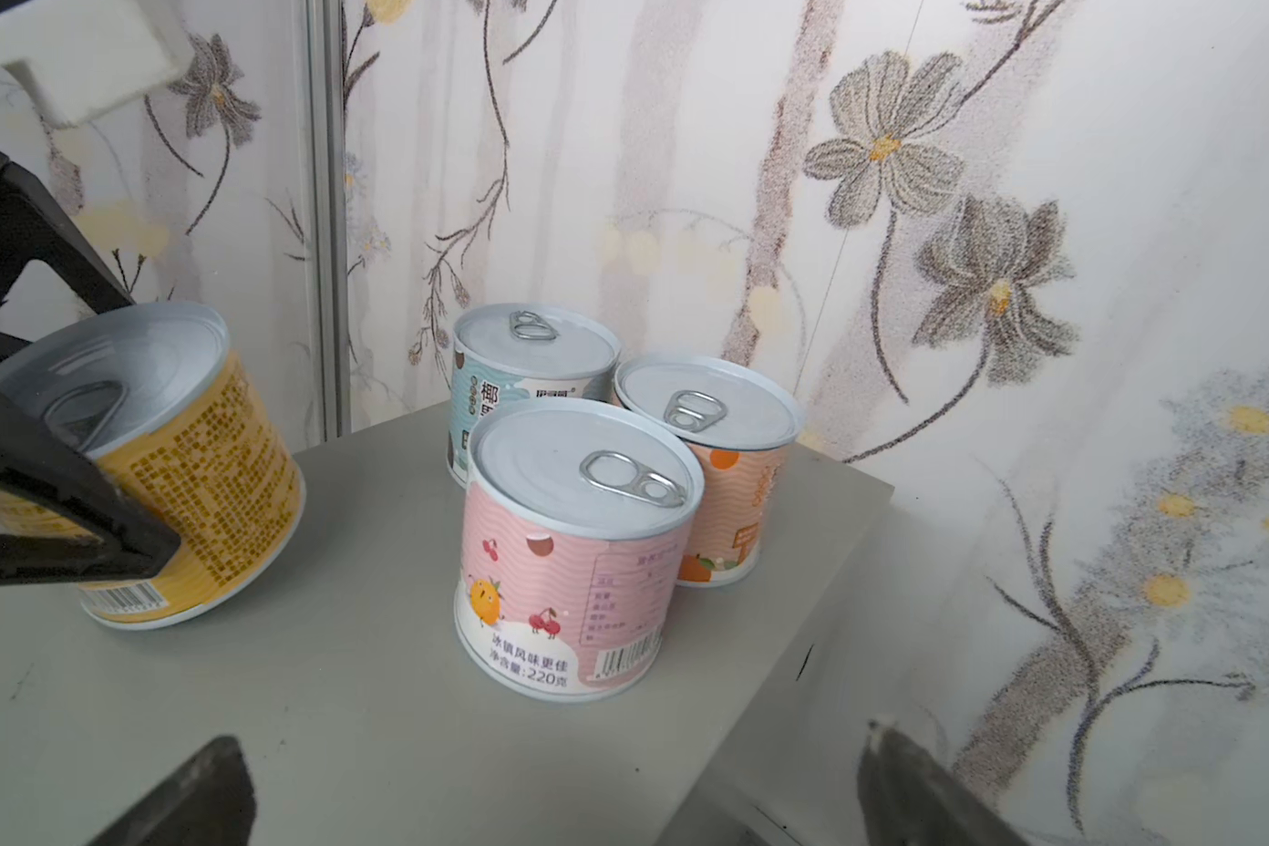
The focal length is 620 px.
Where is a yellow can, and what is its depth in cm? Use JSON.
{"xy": [197, 474], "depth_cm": 17.2}
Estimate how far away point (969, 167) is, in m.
0.367
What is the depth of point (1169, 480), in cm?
34.2
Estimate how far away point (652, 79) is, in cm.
48.2
